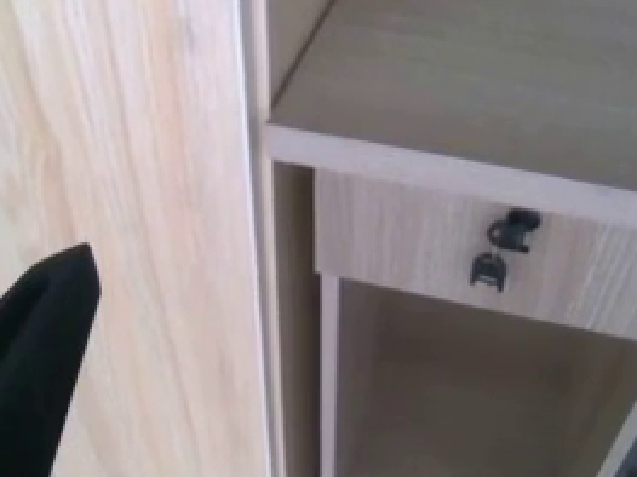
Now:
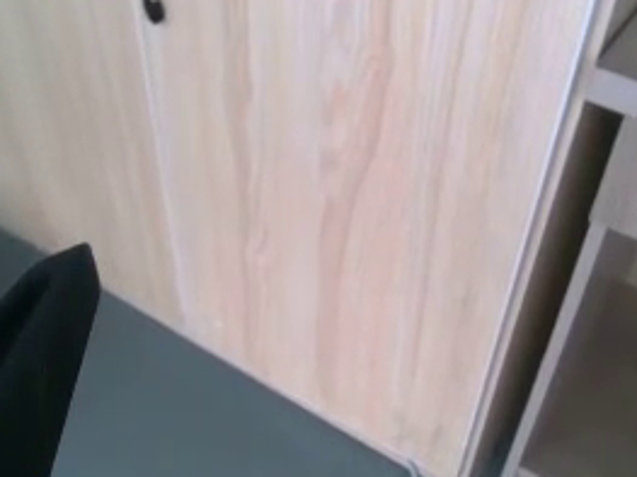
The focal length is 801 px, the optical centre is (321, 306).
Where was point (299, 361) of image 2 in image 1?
[79, 458]
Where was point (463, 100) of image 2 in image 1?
[146, 176]
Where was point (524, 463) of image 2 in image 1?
out of view
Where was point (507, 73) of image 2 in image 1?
[181, 142]
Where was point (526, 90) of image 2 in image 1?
[206, 157]
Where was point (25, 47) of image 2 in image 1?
out of view
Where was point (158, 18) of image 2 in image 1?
out of view
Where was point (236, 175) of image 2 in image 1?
out of view
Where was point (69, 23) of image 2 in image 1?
out of view
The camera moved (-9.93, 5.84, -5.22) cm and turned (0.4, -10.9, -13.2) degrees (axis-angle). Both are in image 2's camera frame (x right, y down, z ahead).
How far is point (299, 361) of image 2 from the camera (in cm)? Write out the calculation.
Match in image 1: (79, 458)
Lens distortion: small
Without the rotation = (79, 458) rotated by (-0.4, 10.9, 13.2) degrees = (209, 418)
Shift in x = 209 - 299 = -90 px
Pixels from centre = 209 - 321 = -112 px
Depth = (focal length × move right - pixels from centre × move ahead) / shift = (801 × (-9.93) - (-112) × (-5.22)) / (-90) = (-7953.93 - 584.64) / (-90) = -8538.57 / (-90) = 94.9 cm
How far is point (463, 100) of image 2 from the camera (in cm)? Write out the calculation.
Match in image 1: (146, 176)
Lens distortion: small
Without the rotation = (146, 176) rotated by (-0.4, 10.9, 13.2) degrees = (333, 166)
Shift in x = 333 - 463 = -130 px
Pixels from centre = 333 - 321 = 12 px
Depth = (focal length × move right - pixels from centre × move ahead) / shift = (801 × (-9.93) - 12 × (-5.22)) / (-130) = (-7953.93 - (-62.64)) / (-130) = -7891.29 / (-130) = 60.7 cm
